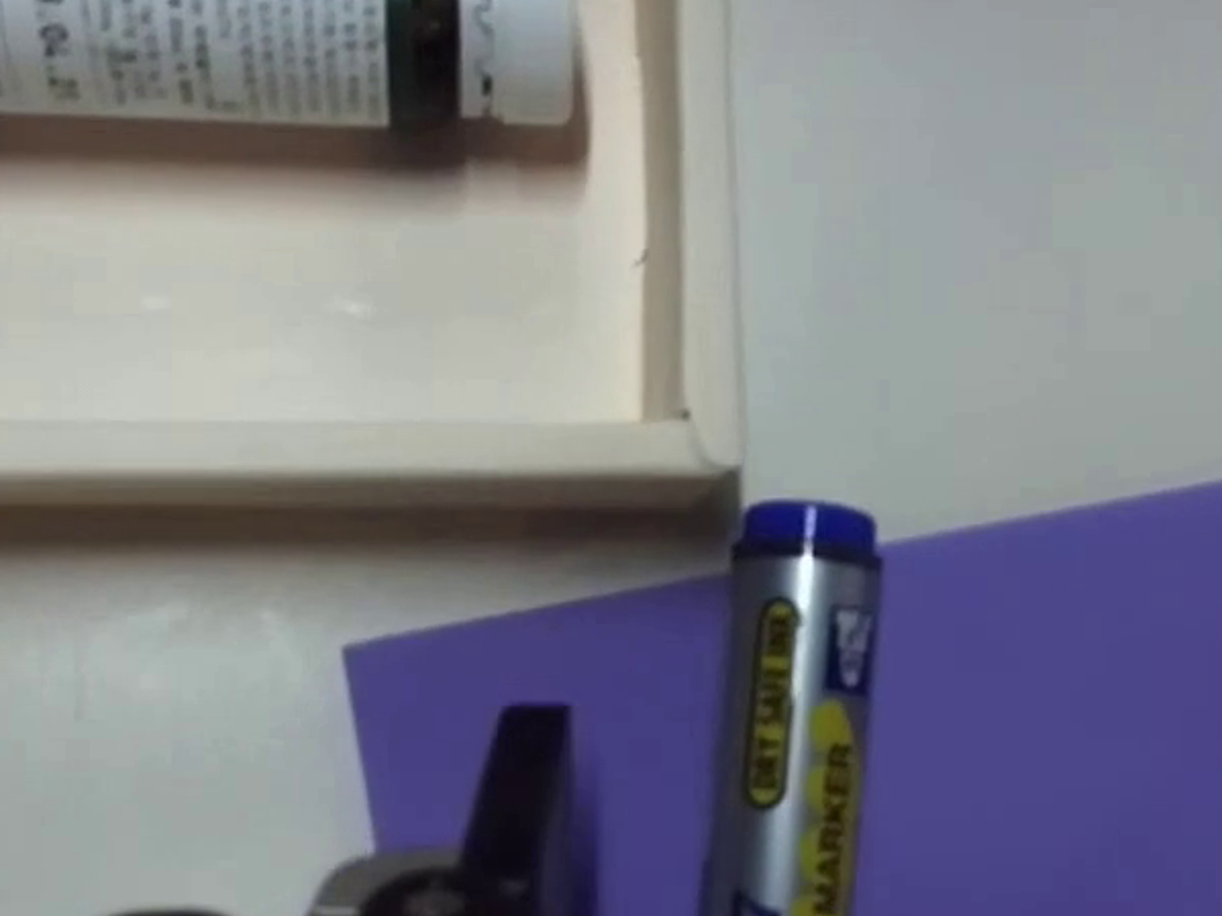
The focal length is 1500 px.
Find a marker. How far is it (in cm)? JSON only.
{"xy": [806, 568], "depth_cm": 17.7}
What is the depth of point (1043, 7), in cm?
21.4
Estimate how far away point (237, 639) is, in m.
0.183
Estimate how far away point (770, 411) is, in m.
0.199
